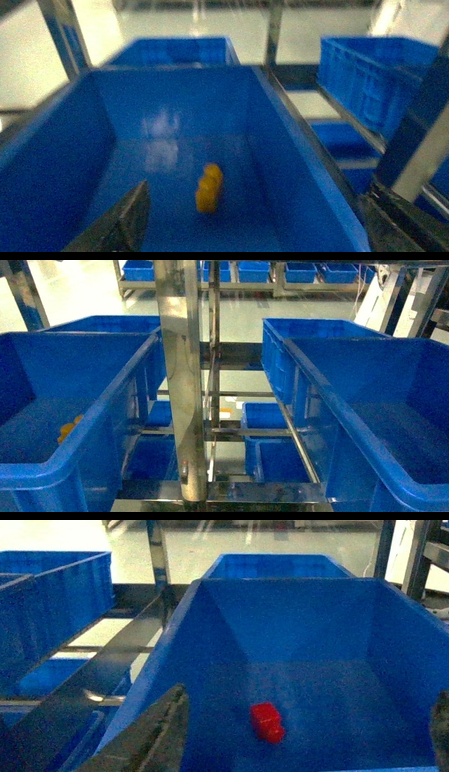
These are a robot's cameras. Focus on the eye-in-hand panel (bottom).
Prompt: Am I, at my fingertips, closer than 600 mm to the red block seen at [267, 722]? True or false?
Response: true

